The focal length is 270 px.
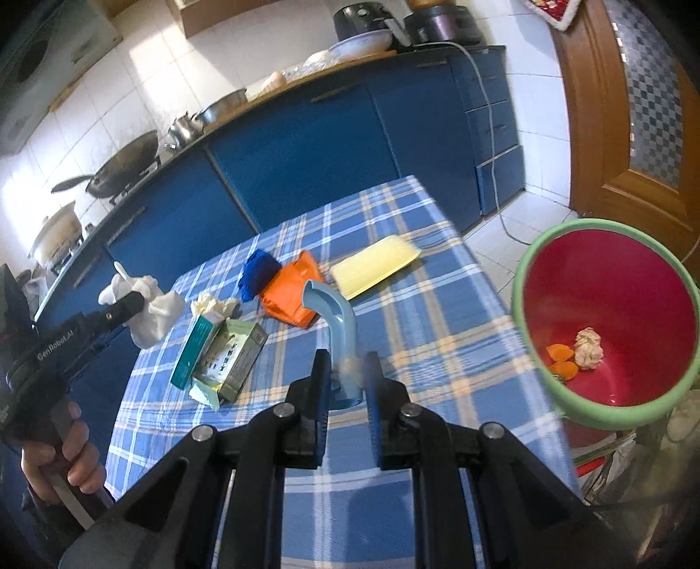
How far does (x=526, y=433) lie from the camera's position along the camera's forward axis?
0.120 m

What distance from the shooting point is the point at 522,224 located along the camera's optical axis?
1001 millimetres

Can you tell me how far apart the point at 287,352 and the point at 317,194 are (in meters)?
0.566

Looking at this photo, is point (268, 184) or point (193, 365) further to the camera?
point (268, 184)

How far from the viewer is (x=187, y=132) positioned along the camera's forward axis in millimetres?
748

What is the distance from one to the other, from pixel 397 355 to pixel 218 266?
0.411 m

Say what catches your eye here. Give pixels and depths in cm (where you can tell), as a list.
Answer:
- balled tissue [588,348]
- orange packet [291,291]: 27.6 cm
- blue wrapper [258,271]: 28.4 cm

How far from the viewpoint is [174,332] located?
383 millimetres

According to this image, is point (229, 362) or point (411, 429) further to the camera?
point (229, 362)

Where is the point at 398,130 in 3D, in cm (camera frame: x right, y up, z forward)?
(16.0, 49.1, 71.6)

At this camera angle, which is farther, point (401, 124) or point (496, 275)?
point (496, 275)

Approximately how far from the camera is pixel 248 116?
52.6cm

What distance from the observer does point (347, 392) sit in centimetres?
10.8

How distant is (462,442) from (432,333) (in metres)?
0.145

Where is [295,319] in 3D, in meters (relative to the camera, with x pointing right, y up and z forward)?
(-0.050, -0.029, 0.259)

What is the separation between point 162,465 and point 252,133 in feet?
2.268

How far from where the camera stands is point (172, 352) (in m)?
0.346

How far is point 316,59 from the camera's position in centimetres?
70.1
